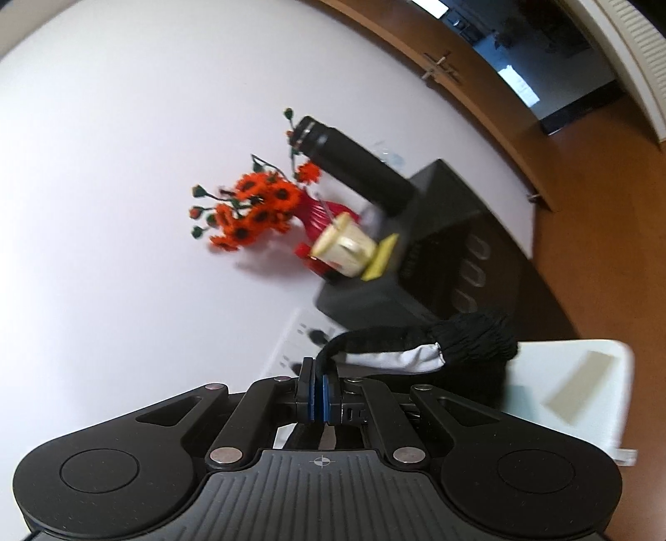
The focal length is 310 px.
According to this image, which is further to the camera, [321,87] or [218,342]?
[321,87]

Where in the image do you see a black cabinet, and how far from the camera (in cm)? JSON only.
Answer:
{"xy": [450, 258], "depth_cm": 49.5}

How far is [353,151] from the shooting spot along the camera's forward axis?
0.509 metres

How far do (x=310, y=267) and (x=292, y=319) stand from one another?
0.143 metres

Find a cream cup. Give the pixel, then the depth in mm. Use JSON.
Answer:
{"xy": [343, 246], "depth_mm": 494}

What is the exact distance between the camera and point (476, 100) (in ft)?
3.224

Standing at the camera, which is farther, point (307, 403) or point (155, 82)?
point (155, 82)

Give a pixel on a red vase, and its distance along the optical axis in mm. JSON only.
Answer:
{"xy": [314, 214], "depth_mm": 609}

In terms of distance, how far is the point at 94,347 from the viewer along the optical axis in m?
0.528

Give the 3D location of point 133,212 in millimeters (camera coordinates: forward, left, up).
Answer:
(590, 408, 167)

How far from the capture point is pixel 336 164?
20.20 inches

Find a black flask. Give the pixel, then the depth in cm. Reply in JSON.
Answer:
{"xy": [354, 162], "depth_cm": 51.3}

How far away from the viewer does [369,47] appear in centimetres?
91.0

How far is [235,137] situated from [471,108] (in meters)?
0.934

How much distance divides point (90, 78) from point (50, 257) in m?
0.523

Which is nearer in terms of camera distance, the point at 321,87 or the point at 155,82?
the point at 155,82

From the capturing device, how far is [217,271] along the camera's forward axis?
2.127ft

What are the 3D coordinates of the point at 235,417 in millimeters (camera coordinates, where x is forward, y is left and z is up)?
(70, 20, -32)

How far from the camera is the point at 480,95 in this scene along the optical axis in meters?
1.014

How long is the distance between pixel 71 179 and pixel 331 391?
78.1 cm

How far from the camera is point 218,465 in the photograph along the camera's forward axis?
0.169ft
